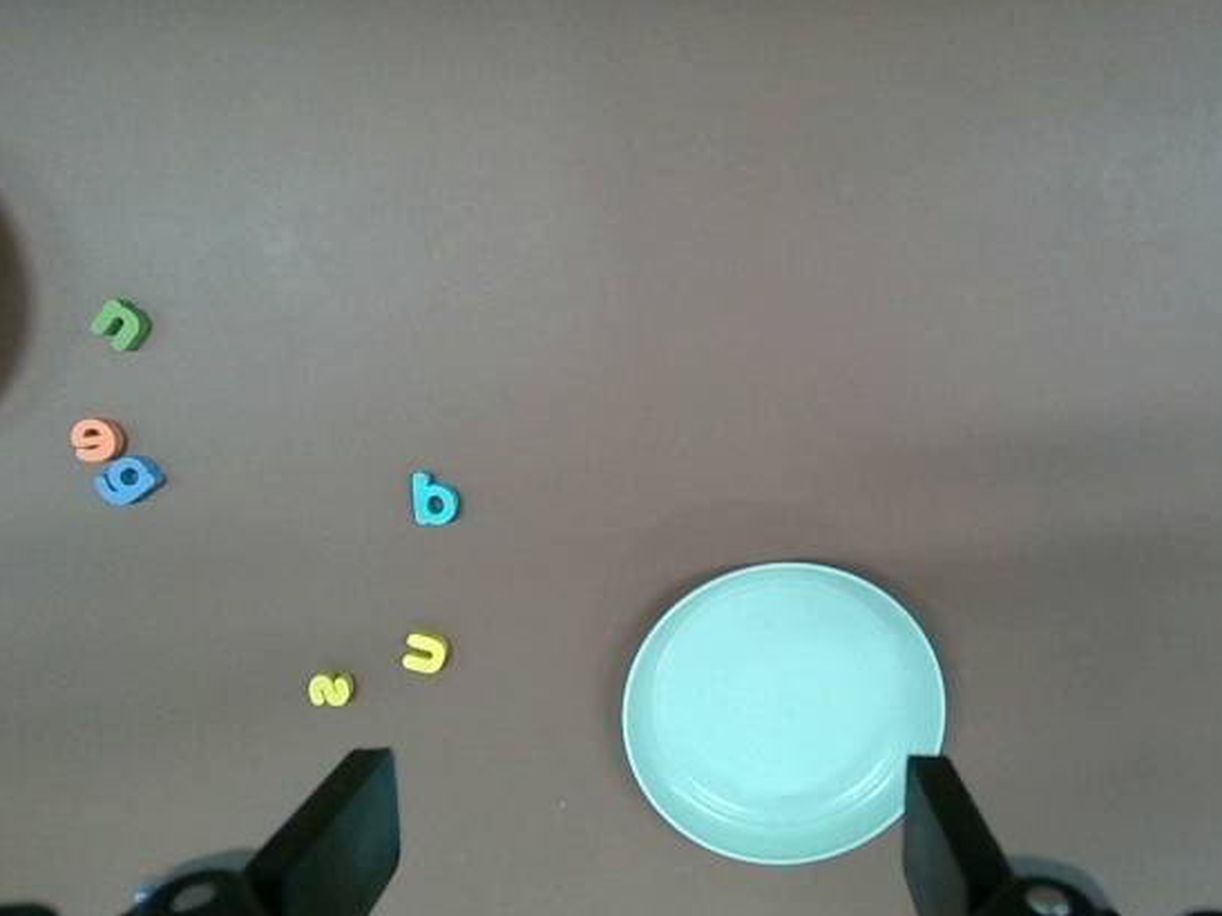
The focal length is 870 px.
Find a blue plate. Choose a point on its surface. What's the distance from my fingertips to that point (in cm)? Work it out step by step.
Where the fingertips would meet: at (658, 774), depth: about 16.4 cm
Blue plate: at (787, 684), depth: about 54.9 cm
Ahead = object depth - fingertip depth = 54.9 - 16.4 = 38.5 cm
Right of the fingertips: about 5.6 cm
Down from the fingertips: about 8.3 cm
Straight-line distance = sqrt(ahead^2 + right^2 + down^2) = sqrt(38.5^2 + 5.6^2 + 8.3^2) = 39.8 cm
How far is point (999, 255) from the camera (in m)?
0.509
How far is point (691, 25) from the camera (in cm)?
48.3
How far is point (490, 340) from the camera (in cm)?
51.1
